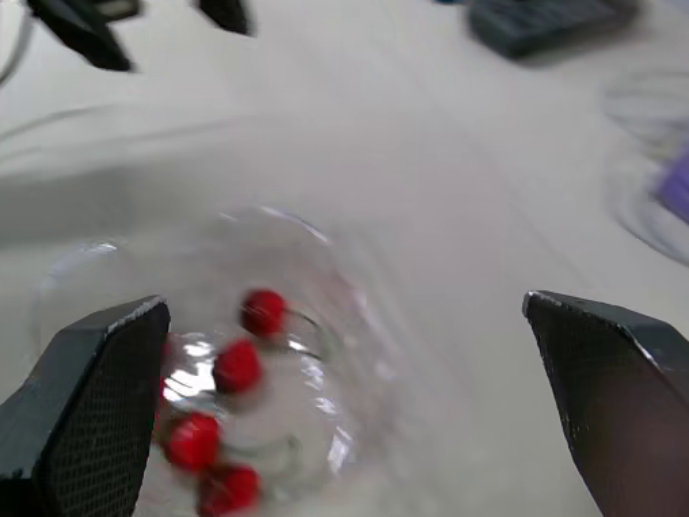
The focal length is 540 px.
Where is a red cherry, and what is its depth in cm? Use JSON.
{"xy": [229, 487], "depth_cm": 26.5}
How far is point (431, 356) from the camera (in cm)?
32.5
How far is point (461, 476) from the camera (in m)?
0.279
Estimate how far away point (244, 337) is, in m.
0.332
